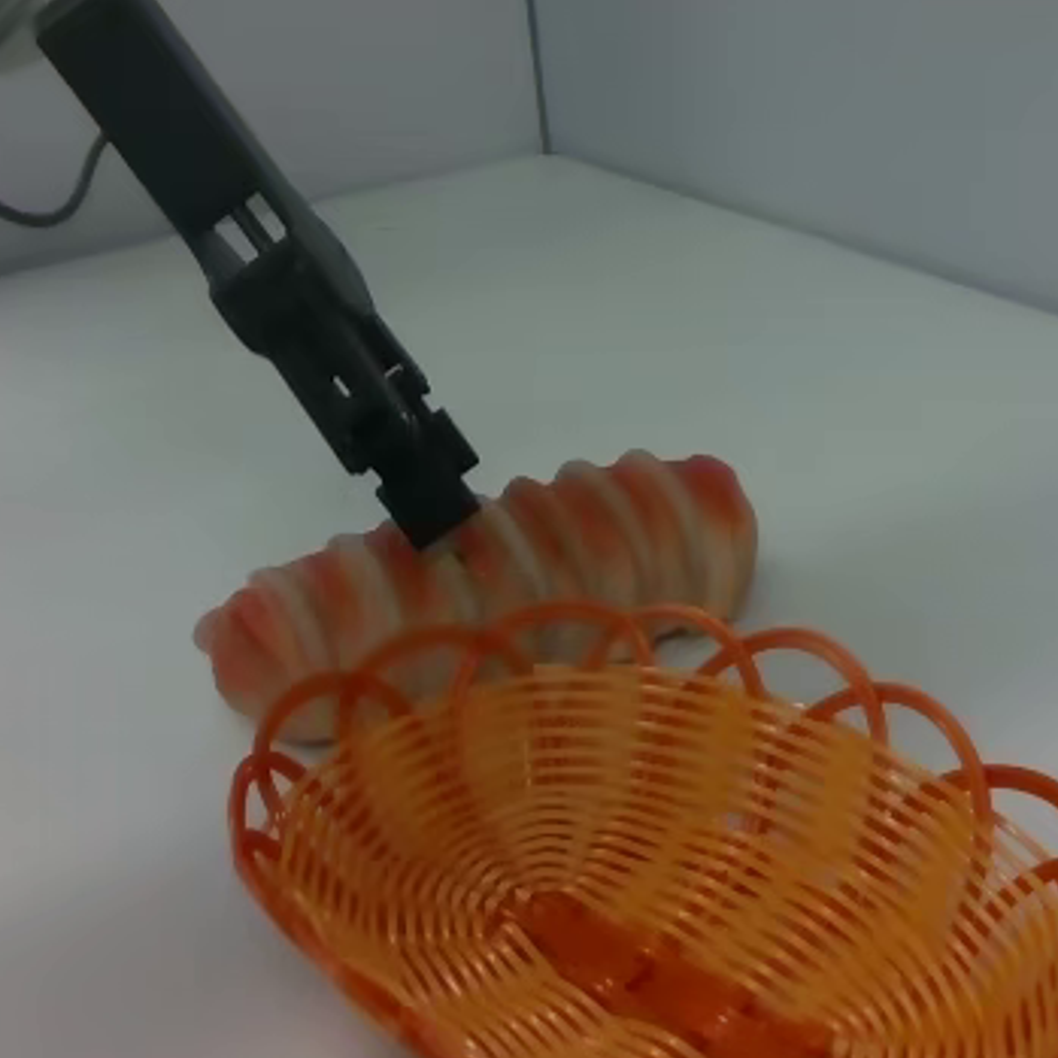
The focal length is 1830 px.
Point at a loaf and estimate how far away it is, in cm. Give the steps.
Location: (565, 550)
Opposite edges: (195, 639), (755, 517)
Size in pixels = √((755 - 195)² + (639 - 517)²) = 573 px
Physical size ≈ 14.4 cm
Depth = focal length · physical size / size in pixels = 1830 · 14.4 / 573 = 46.0 cm
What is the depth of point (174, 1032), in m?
0.355
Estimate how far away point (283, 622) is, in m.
0.425
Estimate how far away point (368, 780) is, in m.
0.378
